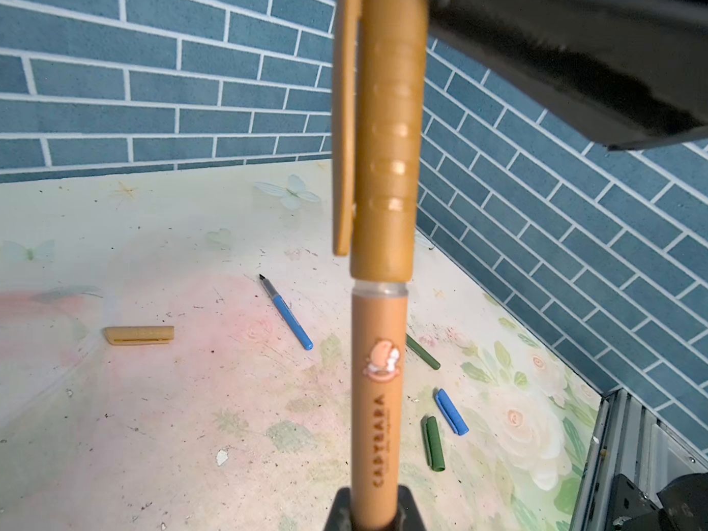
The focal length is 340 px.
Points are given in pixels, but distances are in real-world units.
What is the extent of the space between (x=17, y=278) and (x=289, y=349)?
27.1 cm

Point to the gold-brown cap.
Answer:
(389, 154)

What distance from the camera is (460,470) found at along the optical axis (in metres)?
0.367

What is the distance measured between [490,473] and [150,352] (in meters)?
0.397

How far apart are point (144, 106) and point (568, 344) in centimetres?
79.7

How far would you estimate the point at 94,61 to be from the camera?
429 mm

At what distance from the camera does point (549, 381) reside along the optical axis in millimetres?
540

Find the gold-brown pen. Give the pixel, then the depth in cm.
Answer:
(374, 392), 6.3 cm

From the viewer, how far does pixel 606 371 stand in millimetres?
613

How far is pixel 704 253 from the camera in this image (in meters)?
0.493

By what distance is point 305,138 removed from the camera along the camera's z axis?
28.79 inches

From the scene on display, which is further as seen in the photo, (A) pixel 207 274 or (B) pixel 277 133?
(B) pixel 277 133

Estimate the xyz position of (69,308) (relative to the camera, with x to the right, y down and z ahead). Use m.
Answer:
(-0.279, 0.041, 0.348)

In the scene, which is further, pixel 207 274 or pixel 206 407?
pixel 207 274

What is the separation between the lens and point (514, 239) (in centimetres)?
67.3

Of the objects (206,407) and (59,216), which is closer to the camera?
(206,407)

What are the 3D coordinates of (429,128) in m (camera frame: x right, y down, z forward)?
(0.159, -0.262, 0.742)

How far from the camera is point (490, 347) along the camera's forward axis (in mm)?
543

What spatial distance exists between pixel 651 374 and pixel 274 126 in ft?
2.613
